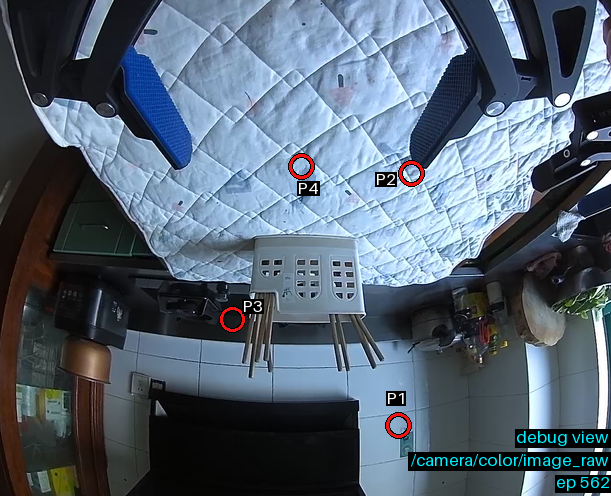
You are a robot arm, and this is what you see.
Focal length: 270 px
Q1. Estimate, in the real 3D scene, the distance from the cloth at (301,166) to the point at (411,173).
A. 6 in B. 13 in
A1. A.

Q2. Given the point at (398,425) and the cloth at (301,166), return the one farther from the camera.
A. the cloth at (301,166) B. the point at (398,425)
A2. B.

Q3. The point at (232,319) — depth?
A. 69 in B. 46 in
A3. B.

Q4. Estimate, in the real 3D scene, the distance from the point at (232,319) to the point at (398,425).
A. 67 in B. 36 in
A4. B.

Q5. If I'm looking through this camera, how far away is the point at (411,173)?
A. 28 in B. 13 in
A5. B.

